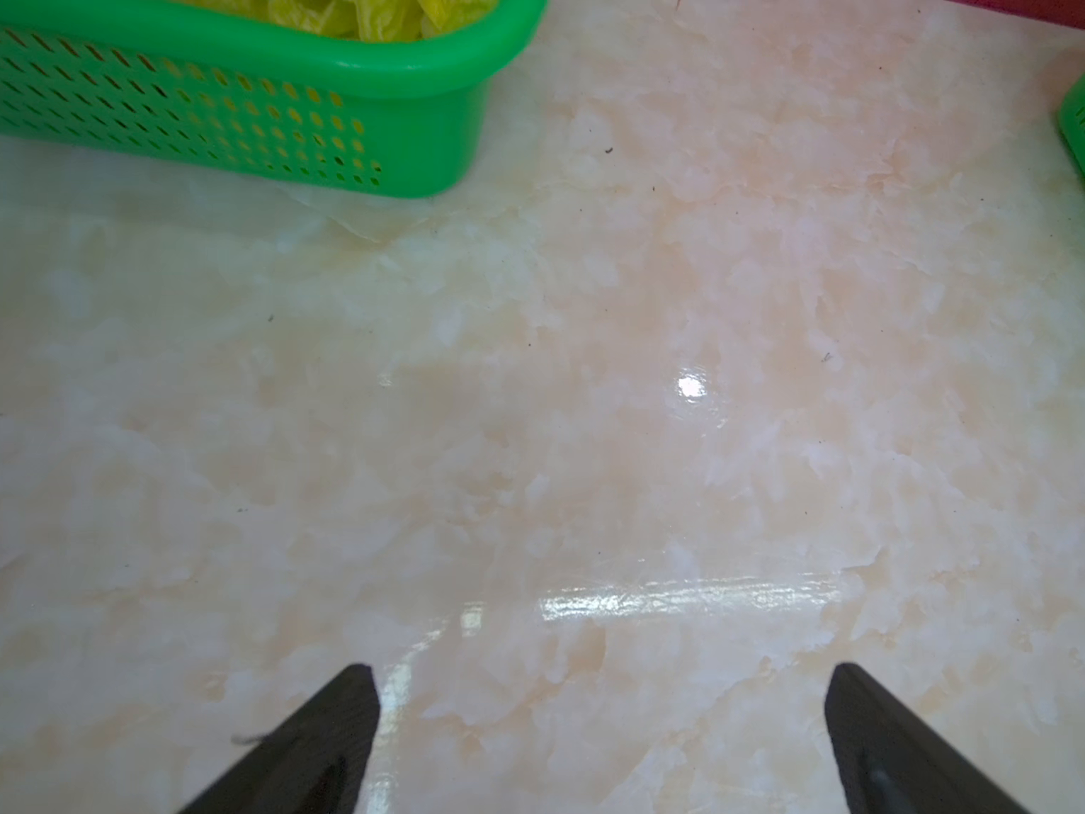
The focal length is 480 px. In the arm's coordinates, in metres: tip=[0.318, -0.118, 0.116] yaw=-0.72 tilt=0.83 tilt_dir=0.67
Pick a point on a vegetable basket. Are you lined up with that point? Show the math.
Vegetable basket: pixel (158, 78)
Where the gripper would land, going straight down: (560, 644)
Error right in the image ≈ -0.151 m
Error up in the image ≈ 0.174 m
Image right, in the arm's axes = (cos(yaw), sin(yaw)) = (cos(-0.72), sin(-0.72)) = (0.752, -0.659)
Image up, in the arm's axes = (-sin(yaw), cos(yaw)) = (0.659, 0.752)
Move = error right × image right + error up × image up = -0.151 × (0.752, -0.659) + 0.174 × (0.659, 0.752) = (0.001, 0.230) m
Target = tip + move = (0.318, -0.118) + (0.001, 0.230) = (0.319, 0.112) m
Distance to move = √(0.001² + 0.230²) = 0.230 m
Lined up (within 0.02 m)? 0.230 ≥ 0.02, so no
